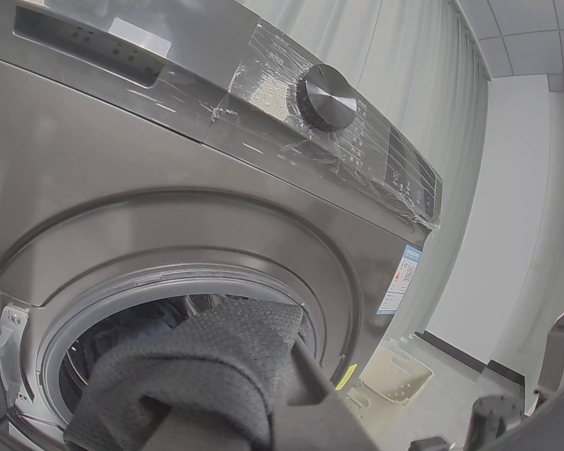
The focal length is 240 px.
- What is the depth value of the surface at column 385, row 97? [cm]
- 98.3 centimetres.
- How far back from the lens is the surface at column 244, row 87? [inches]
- 5.8 inches.
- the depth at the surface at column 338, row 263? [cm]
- 26.7 centimetres.
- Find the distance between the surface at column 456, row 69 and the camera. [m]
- 1.367 metres.
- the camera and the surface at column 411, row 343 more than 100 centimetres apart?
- Yes.
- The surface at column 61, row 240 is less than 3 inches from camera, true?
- No.
